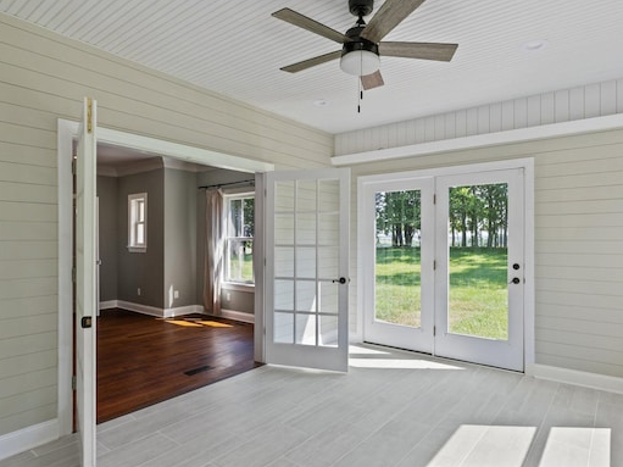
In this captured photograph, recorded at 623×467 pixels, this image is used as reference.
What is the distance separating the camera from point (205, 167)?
23.9 ft

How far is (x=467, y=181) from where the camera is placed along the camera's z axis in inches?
166

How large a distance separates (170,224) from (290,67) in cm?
505

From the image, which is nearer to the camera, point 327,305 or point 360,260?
point 327,305

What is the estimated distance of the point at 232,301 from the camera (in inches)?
269

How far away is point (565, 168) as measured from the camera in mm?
3621

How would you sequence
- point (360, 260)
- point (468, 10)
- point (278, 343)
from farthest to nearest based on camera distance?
point (360, 260) > point (278, 343) > point (468, 10)

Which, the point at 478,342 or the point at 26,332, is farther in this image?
the point at 478,342

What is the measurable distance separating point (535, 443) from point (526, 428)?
0.20 meters

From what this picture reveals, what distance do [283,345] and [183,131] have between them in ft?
7.50

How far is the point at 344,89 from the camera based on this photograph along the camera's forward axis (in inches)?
149

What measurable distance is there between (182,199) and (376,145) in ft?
12.8

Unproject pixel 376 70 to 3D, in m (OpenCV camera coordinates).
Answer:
(0.40, -1.00, 2.49)

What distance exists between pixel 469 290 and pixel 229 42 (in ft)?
10.7

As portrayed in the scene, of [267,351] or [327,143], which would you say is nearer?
[267,351]

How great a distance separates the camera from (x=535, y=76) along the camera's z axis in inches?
132

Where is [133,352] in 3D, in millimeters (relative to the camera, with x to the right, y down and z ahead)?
(-2053, 1390, 4773)

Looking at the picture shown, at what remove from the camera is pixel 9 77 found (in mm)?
2656

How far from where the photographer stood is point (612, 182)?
11.1ft

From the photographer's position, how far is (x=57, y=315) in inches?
111

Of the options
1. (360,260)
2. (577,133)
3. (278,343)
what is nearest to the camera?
(577,133)

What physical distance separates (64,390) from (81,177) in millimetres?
1502

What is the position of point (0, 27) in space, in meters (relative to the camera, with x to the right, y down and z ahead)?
(-1.91, -1.27, 2.63)
